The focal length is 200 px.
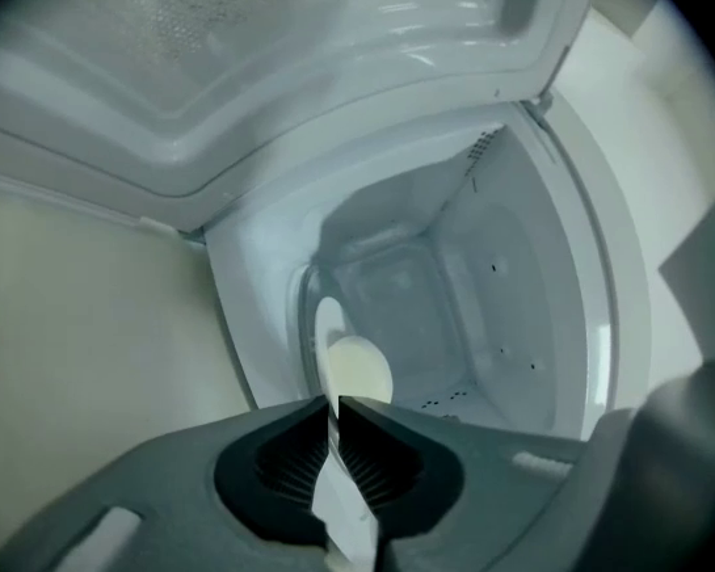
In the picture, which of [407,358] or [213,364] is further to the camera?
[407,358]

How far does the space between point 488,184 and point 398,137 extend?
0.092 metres

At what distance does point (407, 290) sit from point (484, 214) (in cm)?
21.1

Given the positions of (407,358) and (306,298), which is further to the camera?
(407,358)

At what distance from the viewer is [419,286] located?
36.0 centimetres

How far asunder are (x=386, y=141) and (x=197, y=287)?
0.146 m

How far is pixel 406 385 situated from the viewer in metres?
0.344

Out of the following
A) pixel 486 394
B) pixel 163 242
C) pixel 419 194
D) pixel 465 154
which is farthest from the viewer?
pixel 486 394

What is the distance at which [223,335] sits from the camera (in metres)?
0.118

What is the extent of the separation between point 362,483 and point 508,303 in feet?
0.731

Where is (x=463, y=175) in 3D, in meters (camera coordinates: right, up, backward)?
(0.091, 0.094, -0.149)

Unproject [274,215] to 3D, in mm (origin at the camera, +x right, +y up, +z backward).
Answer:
(-52, 46, -118)

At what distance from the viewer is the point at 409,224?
0.302m

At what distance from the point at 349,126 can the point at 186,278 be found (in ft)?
0.426

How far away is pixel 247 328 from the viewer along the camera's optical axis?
0.343ft

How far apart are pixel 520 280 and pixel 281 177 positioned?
0.703ft

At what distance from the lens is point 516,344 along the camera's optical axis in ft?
0.653

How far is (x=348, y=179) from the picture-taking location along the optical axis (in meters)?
0.112

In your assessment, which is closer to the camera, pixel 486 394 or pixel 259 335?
pixel 259 335

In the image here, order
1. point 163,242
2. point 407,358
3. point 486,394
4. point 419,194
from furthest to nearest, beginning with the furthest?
point 407,358 > point 486,394 > point 419,194 > point 163,242

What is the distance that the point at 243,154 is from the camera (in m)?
0.073

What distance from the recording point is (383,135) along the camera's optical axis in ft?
0.300

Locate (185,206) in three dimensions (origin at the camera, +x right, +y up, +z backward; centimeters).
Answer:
(-9.0, 4.5, -8.0)
